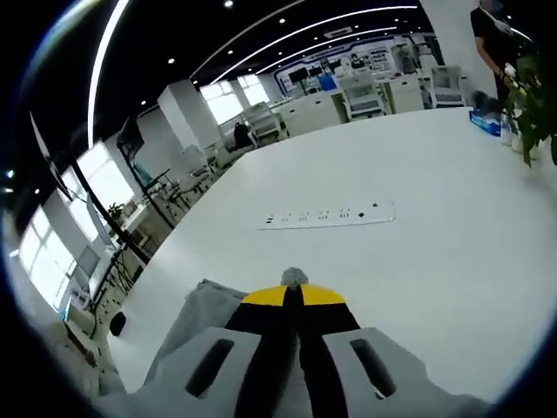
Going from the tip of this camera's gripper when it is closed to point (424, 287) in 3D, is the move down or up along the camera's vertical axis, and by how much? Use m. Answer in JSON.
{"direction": "down", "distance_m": 0.049}

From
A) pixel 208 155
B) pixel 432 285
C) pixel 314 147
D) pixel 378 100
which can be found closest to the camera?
pixel 432 285

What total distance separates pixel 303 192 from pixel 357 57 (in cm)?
604.8

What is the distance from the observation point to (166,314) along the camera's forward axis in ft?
0.94

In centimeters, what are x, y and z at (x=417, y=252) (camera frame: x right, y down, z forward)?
(17.9, 7.0, 20.1)

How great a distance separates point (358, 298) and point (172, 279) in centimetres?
43.8

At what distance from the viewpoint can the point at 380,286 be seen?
0.20 meters

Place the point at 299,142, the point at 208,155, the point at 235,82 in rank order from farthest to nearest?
1. the point at 235,82
2. the point at 208,155
3. the point at 299,142

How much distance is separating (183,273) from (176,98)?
443.9cm

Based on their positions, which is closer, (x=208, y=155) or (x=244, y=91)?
(x=208, y=155)

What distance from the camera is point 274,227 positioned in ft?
1.27

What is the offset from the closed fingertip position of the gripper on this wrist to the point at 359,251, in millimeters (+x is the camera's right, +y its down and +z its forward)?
(95, 17, 126)

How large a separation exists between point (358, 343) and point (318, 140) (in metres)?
0.72

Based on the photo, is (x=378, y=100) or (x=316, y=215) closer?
(x=316, y=215)

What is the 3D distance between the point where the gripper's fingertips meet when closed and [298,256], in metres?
0.17

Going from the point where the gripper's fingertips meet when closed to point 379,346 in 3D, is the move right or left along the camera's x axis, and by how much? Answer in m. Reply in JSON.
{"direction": "right", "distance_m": 0.021}

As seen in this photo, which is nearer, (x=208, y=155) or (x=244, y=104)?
(x=208, y=155)

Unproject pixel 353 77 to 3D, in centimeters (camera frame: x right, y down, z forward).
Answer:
(86.5, -164.7, 189.4)

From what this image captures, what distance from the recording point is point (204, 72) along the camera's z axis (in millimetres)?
3845

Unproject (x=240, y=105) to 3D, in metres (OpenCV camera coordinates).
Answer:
(-1.619, -3.316, 5.554)

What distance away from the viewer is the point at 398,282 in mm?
187

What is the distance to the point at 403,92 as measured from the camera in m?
1.64

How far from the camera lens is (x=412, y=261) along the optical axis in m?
0.20

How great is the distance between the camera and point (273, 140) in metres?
2.73

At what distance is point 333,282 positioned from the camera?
0.23 metres

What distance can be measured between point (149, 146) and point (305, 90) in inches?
192.62

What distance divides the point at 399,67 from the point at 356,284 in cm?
327.6
